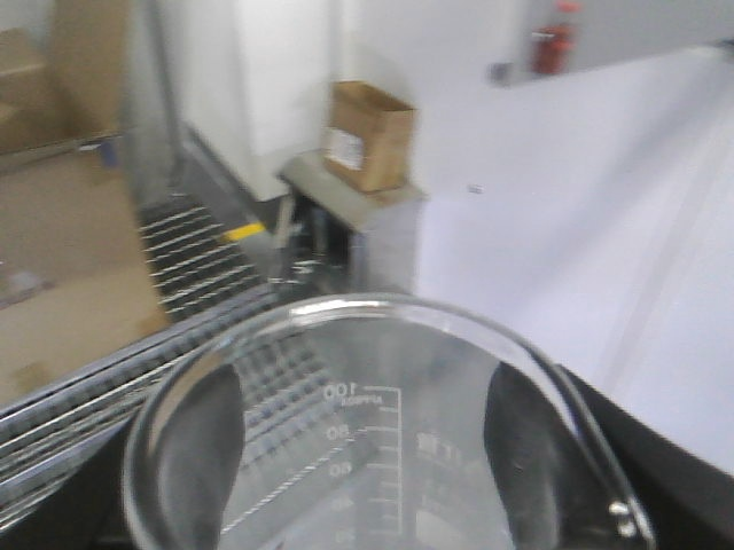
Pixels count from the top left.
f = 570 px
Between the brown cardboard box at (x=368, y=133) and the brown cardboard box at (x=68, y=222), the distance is 655 millimetres.
